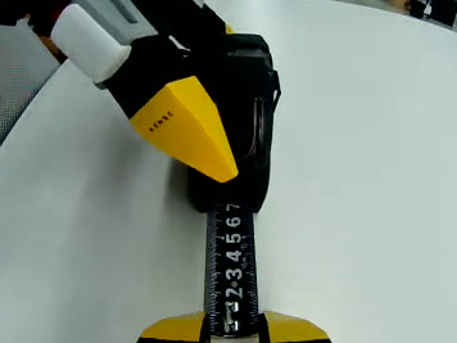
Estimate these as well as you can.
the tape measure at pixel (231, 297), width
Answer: roughly 23 mm
